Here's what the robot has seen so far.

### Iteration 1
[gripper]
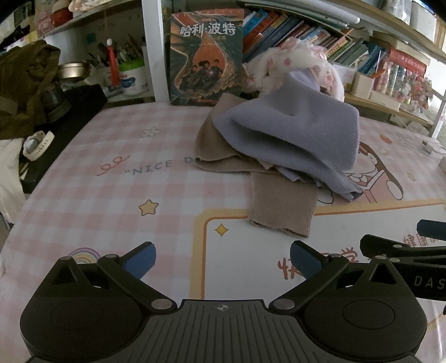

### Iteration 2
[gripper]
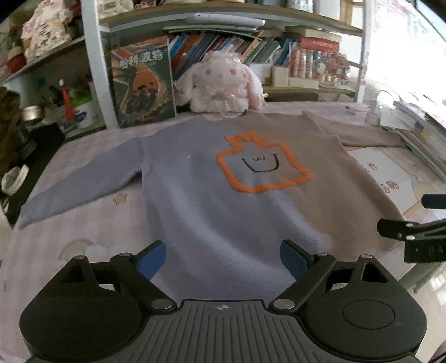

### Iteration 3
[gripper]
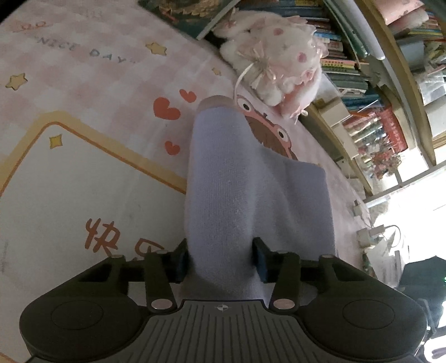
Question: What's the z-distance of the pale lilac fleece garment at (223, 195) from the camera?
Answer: 13.5 centimetres

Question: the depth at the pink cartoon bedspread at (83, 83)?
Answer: 15.4 centimetres

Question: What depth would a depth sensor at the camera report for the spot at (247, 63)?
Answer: 32.2 centimetres

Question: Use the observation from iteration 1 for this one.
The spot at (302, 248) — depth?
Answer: 11.9 centimetres

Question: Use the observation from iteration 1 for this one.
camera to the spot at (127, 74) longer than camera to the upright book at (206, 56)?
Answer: yep

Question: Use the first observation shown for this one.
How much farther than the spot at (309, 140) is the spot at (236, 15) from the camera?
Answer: 9.4 centimetres

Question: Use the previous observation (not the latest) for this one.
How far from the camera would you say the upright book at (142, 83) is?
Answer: 46.4 centimetres

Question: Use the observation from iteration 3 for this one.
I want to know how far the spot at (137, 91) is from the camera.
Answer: 19.5 centimetres

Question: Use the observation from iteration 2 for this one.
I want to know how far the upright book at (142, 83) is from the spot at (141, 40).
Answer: 32.1 centimetres

